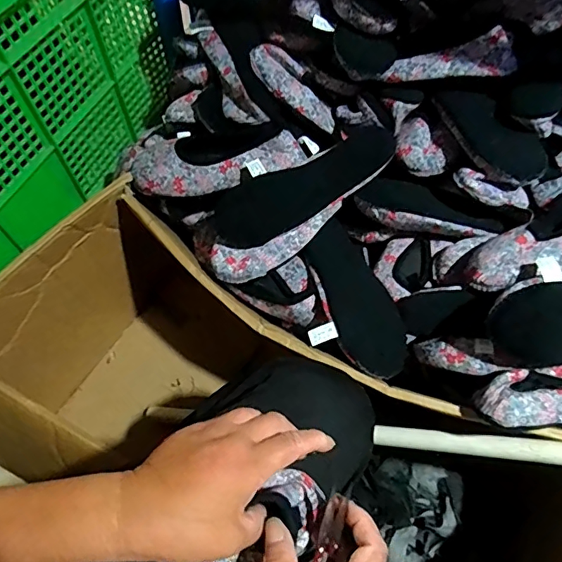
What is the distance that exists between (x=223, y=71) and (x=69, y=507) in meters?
0.627

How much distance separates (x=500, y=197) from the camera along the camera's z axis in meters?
0.644

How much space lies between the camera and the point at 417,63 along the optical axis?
70.1cm

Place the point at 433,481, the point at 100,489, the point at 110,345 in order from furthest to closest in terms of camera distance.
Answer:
the point at 110,345 → the point at 433,481 → the point at 100,489

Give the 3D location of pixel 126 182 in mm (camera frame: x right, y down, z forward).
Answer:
(-222, -142, 704)

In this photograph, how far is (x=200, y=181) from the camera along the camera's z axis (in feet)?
2.336

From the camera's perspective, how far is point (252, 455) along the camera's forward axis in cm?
33.3

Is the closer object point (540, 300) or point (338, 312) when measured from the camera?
point (540, 300)

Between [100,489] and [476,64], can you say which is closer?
[100,489]

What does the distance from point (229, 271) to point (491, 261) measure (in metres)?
0.330

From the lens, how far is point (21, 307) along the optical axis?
67.0 cm

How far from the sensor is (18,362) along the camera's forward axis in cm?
71.3

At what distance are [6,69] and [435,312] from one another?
622 mm

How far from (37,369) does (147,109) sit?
50.9 centimetres

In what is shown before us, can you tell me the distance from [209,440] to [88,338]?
54.9 cm

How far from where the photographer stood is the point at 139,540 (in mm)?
297

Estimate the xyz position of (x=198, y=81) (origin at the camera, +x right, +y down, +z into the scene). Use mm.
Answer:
(-129, -313, 766)

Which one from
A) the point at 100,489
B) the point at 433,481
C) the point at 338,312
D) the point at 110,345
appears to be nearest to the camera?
the point at 100,489

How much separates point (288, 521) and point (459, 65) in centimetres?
63.9

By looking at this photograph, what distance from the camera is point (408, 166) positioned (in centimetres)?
71.0

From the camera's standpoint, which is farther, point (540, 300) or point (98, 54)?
point (98, 54)

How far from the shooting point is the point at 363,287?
0.667m

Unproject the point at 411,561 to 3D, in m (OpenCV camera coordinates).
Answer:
(0.188, 0.404, 0.705)
